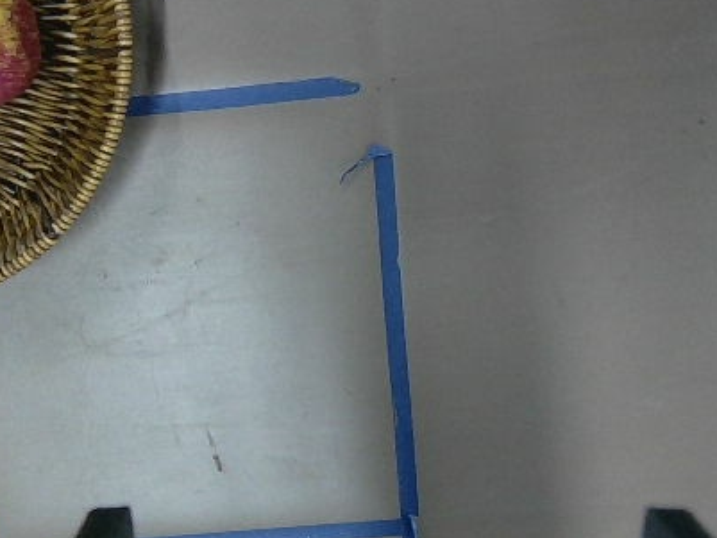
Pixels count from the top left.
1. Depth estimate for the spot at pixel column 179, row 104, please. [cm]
Approximately 40.9 cm
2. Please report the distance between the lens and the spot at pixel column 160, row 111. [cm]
Approximately 40.9 cm
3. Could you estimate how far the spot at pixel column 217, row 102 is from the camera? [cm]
Approximately 41.0 cm
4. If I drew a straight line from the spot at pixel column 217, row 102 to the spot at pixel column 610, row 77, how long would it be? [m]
Approximately 0.196 m
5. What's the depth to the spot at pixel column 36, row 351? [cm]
Approximately 42.5 cm
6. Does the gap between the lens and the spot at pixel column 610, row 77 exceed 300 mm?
Yes
